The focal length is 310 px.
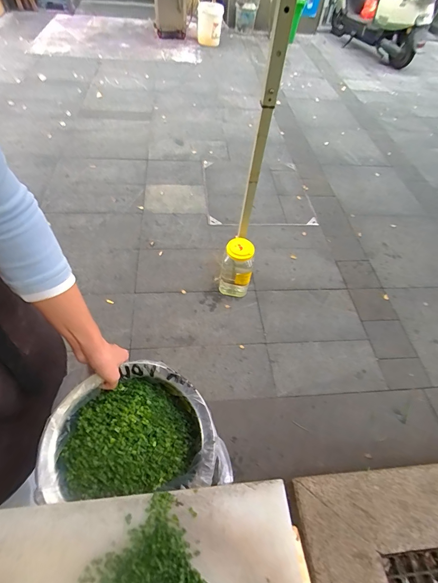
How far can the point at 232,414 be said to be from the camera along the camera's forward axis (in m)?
1.177

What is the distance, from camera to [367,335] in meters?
1.401

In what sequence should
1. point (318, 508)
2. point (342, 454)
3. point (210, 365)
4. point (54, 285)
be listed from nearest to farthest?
1. point (54, 285)
2. point (318, 508)
3. point (342, 454)
4. point (210, 365)

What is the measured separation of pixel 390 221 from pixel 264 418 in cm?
137.5

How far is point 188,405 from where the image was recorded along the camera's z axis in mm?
554

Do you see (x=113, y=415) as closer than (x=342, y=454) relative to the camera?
Yes

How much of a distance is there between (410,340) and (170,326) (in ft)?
3.511

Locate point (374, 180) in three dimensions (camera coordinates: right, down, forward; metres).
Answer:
(1.011, -0.723, 2.020)

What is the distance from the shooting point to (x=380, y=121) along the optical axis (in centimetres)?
236.2

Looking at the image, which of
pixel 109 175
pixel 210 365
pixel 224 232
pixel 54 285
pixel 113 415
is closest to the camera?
pixel 54 285

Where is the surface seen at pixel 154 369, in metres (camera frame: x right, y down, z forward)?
(-0.110, 0.132, 0.526)

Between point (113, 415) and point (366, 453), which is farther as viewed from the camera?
point (366, 453)

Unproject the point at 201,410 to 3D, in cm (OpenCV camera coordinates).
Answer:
(-3.0, 20.3, 53.1)

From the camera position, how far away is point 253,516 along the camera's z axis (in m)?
0.428

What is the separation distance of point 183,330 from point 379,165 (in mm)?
1845

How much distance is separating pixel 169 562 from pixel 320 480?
0.695 m

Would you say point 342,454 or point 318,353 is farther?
point 318,353

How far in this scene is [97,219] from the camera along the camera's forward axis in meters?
1.758

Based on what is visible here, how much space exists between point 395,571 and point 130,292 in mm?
1325

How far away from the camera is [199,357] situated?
4.247 feet

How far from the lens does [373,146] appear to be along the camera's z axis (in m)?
2.253

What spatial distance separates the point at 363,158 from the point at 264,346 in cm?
166.2

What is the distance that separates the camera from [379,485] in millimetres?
930
